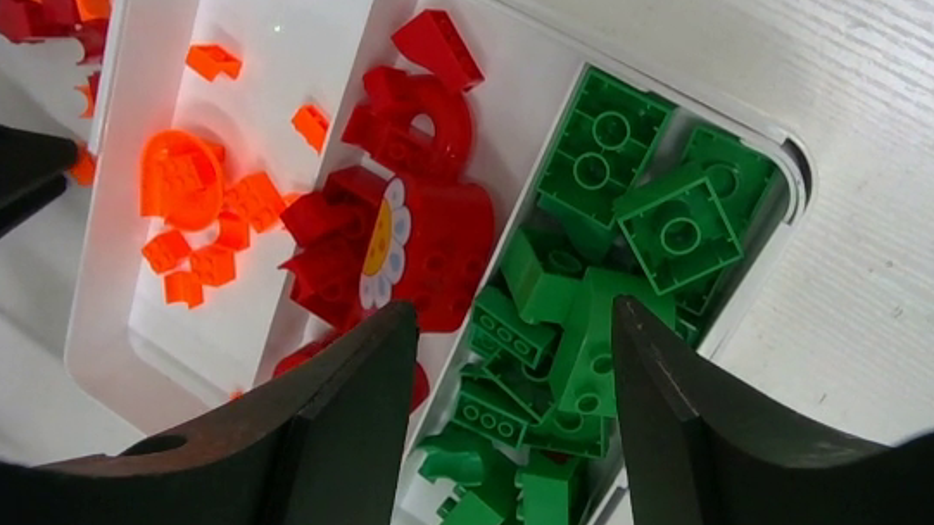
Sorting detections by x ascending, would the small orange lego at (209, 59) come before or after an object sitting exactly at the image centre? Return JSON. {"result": "before"}
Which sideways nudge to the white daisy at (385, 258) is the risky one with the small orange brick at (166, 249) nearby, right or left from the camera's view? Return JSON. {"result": "left"}
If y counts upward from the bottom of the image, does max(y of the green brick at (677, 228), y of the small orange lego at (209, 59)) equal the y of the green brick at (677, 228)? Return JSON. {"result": "no"}
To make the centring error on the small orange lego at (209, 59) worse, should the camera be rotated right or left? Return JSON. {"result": "right"}
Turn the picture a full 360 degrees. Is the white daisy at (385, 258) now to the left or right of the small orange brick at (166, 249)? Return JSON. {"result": "right"}
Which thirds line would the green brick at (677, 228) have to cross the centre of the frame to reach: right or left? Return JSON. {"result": "left"}
